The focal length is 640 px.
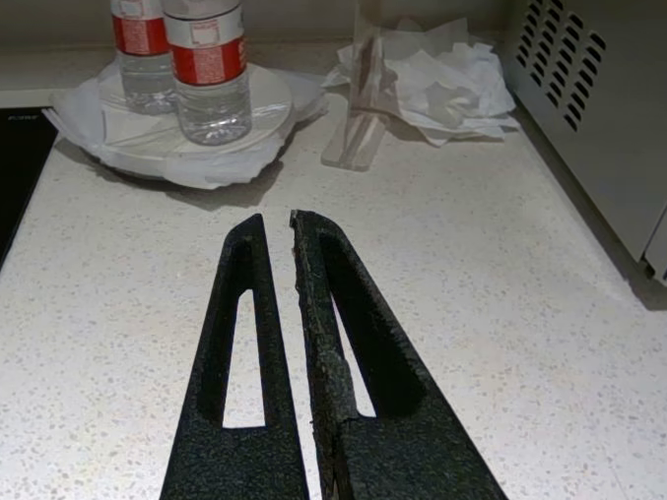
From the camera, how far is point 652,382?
1.415 ft

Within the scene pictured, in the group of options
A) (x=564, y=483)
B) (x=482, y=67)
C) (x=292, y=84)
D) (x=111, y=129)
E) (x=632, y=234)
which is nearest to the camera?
(x=564, y=483)

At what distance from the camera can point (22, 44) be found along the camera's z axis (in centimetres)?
67.3

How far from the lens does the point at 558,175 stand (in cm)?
60.4

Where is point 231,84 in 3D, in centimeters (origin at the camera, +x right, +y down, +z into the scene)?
(-8.8, -14.0, 52.9)

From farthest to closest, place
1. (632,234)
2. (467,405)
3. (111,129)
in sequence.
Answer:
(111,129)
(632,234)
(467,405)

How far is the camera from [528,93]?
63.9cm

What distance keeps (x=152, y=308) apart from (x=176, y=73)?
0.21 metres

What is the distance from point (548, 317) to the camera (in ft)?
1.54

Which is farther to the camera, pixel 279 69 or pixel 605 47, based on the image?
pixel 279 69

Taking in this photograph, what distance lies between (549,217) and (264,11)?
1.223 feet

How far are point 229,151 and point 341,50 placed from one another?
21.4 cm

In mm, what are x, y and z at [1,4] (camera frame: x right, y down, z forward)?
(-361, -269, 643)

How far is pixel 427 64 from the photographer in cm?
64.5

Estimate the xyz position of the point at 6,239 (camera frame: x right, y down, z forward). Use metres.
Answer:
(-0.267, -0.009, 0.485)

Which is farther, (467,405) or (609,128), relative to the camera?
(609,128)

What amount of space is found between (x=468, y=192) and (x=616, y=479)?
0.27m

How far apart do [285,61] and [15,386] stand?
0.47 m

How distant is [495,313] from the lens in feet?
1.53

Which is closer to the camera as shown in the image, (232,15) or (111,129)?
(232,15)

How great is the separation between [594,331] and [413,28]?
1.341 feet

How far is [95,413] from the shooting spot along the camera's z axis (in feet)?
1.23

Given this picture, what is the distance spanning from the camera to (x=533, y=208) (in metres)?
0.57
